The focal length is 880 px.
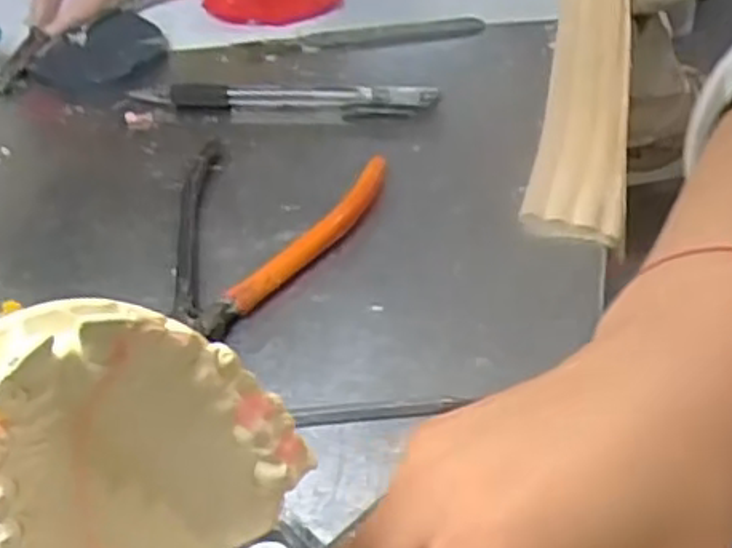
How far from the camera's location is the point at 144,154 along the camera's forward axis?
437 millimetres

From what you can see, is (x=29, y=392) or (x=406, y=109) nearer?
(x=29, y=392)

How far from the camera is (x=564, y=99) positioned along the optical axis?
1.386 feet

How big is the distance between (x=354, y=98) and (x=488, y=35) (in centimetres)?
9.0

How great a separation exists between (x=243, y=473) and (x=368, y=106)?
303 millimetres

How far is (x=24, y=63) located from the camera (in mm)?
498

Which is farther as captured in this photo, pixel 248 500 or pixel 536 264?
pixel 536 264

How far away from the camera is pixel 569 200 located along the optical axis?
0.376 meters

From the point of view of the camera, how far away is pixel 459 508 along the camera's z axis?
0.177 m

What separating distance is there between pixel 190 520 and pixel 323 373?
0.547 feet

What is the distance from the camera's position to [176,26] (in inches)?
20.29

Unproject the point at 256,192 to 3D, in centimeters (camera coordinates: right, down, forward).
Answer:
(-5.0, -3.6, 41.0)

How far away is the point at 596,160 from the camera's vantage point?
1.296 ft

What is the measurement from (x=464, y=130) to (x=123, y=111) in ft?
0.568

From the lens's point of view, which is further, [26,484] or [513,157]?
[513,157]

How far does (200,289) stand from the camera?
362 millimetres

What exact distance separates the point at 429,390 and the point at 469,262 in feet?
0.228

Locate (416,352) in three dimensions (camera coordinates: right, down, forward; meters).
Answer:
(0.019, 0.030, 0.338)

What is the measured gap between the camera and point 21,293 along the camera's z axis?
37.6cm

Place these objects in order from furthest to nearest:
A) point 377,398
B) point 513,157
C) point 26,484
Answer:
point 513,157 > point 377,398 > point 26,484

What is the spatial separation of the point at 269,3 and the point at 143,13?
0.074m

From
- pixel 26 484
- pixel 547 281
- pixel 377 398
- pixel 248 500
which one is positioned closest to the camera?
pixel 26 484

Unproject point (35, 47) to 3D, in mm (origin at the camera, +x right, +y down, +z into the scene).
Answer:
(-181, -123, 505)
